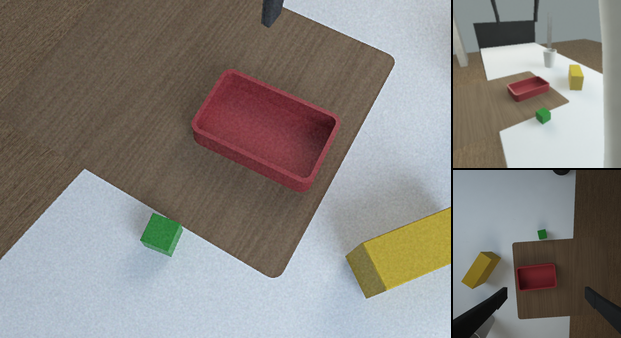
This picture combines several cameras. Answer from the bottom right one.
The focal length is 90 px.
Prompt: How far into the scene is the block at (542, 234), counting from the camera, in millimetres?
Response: Maybe 367 millimetres.

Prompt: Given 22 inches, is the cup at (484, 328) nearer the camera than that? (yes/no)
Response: yes

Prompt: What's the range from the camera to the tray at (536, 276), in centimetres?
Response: 40.6 centimetres from the camera.

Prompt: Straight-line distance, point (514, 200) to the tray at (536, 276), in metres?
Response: About 0.363 metres, straight-line.

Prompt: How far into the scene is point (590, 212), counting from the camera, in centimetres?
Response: Point (590, 212) sits about 116.1 centimetres away.

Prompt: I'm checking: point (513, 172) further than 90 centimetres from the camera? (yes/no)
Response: no

